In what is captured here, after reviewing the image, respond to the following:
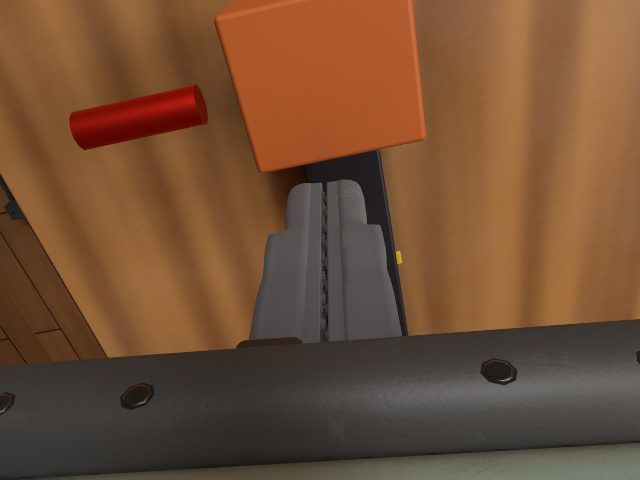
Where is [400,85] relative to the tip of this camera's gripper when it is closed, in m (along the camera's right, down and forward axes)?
(0.025, -0.042, 0.008)

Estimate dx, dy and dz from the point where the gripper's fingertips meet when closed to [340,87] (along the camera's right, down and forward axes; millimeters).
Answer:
(5, -41, 7)

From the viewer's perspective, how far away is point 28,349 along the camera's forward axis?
150.3 cm

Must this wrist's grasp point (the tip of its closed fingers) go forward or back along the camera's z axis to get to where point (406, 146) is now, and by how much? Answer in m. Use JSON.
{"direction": "forward", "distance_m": 0.091}

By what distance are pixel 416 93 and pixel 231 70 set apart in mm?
62

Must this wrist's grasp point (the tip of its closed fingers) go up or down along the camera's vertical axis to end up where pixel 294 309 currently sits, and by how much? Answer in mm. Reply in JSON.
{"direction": "down", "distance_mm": 24}

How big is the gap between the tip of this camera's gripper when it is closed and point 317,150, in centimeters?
2.9

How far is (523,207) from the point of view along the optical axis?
0.275 meters

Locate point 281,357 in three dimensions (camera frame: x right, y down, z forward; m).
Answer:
(-0.006, 0.017, 0.076)

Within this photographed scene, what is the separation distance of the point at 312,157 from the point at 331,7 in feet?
0.163

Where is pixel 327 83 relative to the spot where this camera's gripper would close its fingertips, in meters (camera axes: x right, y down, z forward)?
(0.000, -0.042, 0.006)

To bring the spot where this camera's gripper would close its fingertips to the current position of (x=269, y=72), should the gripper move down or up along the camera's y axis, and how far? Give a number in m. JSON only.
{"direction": "up", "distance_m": 0.045}

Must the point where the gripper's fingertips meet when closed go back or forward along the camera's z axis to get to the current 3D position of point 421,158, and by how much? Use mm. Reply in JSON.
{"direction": "forward", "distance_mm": 95}

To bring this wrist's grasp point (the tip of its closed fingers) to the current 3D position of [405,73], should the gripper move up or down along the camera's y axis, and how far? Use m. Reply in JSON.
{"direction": "up", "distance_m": 0.045}

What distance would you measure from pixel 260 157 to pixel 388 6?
65 mm

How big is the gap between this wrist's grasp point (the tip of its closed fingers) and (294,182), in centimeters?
10.3

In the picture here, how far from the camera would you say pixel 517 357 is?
0.071 meters

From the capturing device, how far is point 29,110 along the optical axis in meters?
0.239

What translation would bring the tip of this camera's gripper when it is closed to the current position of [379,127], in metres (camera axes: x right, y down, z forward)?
(0.018, -0.029, 0.015)

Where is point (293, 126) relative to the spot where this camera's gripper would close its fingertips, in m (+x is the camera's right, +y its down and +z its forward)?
(-0.011, -0.030, 0.014)
